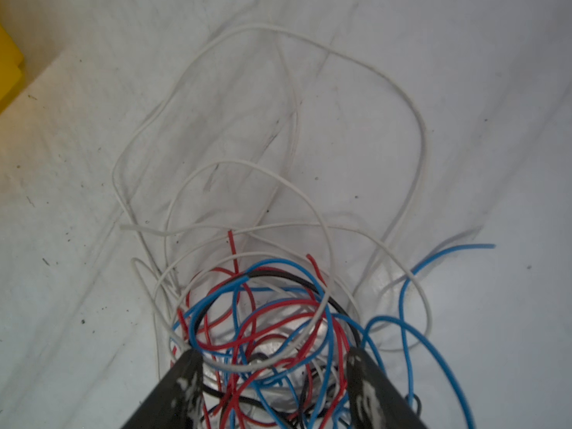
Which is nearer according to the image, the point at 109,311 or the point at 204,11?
the point at 204,11

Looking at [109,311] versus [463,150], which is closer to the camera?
[463,150]

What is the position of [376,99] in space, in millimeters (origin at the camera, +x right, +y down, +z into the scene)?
(40, -48, 117)

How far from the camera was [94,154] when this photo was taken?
0.127 m

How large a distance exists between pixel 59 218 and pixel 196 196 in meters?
0.078

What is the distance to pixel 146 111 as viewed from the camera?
123mm

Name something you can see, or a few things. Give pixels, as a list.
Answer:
- cables [275, 303]

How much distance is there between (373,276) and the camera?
12.8 centimetres

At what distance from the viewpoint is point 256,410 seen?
0.137m

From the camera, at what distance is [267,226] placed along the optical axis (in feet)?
0.410

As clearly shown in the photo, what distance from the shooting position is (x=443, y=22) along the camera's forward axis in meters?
0.112

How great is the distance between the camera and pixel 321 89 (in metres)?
0.118

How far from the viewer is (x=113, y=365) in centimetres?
14.3

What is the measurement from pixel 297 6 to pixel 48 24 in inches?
4.71

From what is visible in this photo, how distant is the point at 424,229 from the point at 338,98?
69 mm

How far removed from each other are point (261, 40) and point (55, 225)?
0.139 meters

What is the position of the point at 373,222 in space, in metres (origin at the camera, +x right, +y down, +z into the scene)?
(0.041, 0.003, 0.125)
